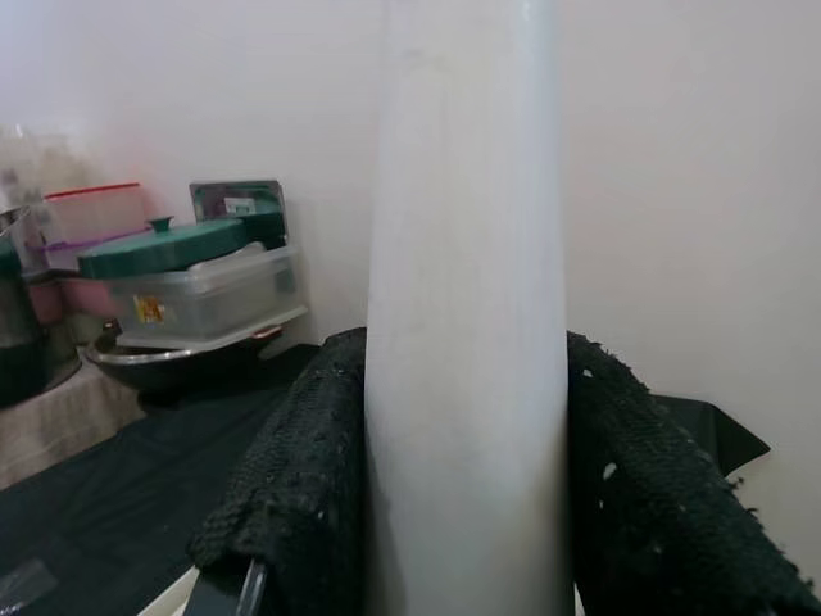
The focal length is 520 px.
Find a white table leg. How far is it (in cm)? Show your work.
Position in the image: (467, 294)
Endpoints: (368, 309), (565, 307)
Apparent span = sqrt((565 - 368)^2 + (309 - 307)^2) = 197 px
Real span ≈ 2.8 cm
Distance = focal length * real span / apparent span = 520 * 2.8 / 197 = 7.4 cm
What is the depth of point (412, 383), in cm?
6.9
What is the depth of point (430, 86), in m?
0.072
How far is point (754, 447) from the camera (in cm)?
67.9
